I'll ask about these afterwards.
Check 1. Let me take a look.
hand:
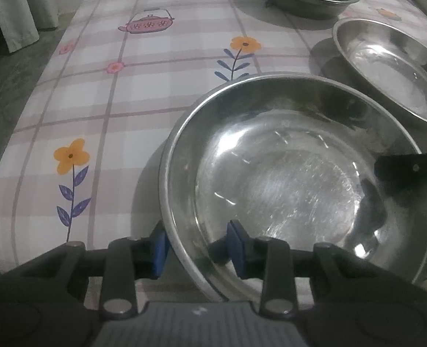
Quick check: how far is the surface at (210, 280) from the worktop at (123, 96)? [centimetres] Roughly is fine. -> 19 cm
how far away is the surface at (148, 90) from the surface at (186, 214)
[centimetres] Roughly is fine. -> 14 cm
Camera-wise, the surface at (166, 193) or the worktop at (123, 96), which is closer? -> The surface at (166, 193)
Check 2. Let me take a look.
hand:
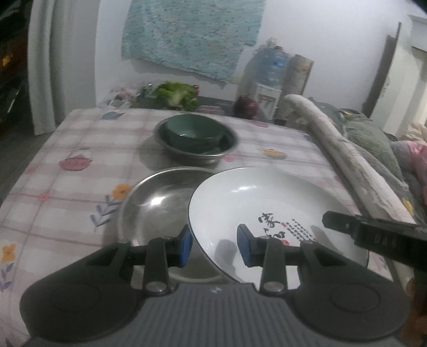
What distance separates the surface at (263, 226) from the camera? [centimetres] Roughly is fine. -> 19 cm
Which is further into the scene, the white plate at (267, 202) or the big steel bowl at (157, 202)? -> The big steel bowl
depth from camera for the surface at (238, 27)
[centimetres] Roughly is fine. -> 157 cm
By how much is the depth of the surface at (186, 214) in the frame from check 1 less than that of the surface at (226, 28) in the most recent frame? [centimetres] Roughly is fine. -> 141 cm
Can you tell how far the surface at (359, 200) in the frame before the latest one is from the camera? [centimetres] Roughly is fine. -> 18 cm
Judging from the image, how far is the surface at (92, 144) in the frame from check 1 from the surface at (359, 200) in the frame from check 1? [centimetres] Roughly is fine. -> 21 cm
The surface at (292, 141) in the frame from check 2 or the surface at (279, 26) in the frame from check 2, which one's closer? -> The surface at (292, 141) in the frame from check 2
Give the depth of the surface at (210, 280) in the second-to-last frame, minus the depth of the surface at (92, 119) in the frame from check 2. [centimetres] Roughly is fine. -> -32 cm
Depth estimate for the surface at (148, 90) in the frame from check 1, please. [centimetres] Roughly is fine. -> 25 cm
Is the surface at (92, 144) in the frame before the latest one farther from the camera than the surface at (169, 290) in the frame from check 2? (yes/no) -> Yes
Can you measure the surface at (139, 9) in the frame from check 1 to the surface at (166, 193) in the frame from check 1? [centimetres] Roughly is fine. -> 34 cm
